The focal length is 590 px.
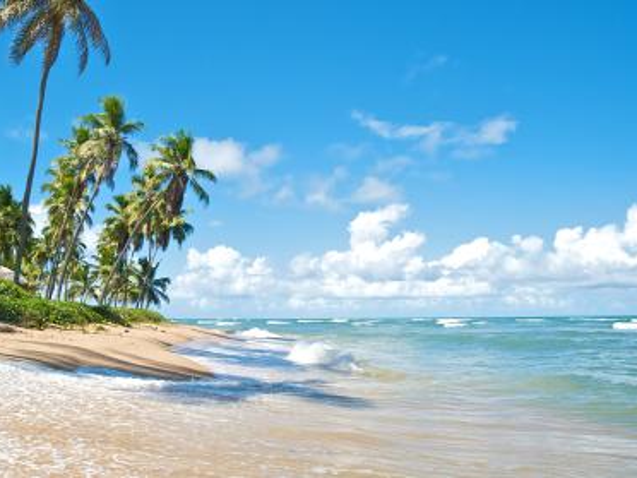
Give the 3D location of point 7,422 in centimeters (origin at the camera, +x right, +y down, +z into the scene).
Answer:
(-297, 175, 540)

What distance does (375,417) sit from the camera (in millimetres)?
9308

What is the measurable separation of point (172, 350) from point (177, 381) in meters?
9.26

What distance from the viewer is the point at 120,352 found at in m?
14.8

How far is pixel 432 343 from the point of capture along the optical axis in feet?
121

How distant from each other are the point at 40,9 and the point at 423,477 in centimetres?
2037

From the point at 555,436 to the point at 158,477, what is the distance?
6641mm

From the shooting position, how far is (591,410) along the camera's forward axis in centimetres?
1203

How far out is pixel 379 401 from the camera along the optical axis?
11389 mm

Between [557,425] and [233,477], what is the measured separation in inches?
280

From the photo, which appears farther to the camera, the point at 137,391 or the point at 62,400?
the point at 137,391

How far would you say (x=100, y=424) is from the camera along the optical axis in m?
5.96

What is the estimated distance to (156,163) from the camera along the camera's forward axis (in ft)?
115

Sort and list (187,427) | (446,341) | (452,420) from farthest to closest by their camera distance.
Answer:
(446,341) → (452,420) → (187,427)

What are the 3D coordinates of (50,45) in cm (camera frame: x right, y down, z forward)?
(-954, -689, 2022)

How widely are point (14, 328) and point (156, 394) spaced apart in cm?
938

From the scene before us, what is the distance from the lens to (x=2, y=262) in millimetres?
50580

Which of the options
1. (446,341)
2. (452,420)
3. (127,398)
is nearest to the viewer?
(127,398)

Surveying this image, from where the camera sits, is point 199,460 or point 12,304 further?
point 12,304

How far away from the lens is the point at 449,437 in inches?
320

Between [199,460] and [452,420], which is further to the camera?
[452,420]

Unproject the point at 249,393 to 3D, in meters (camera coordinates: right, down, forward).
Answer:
(-1.27, 2.78, 10.60)

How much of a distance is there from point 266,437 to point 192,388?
12.8 ft
